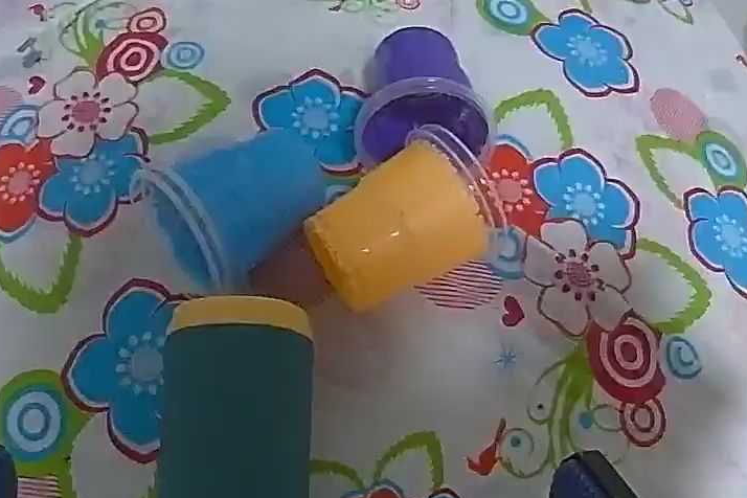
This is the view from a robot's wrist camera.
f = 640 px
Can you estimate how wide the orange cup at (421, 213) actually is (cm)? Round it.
6 cm.

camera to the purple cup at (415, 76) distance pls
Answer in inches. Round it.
13 in.

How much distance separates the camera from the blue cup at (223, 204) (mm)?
300 mm.

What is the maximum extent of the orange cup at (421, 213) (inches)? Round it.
4 in.

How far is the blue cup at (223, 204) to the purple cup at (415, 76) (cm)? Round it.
13 cm.

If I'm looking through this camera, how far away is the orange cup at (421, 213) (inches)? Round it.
12 in.

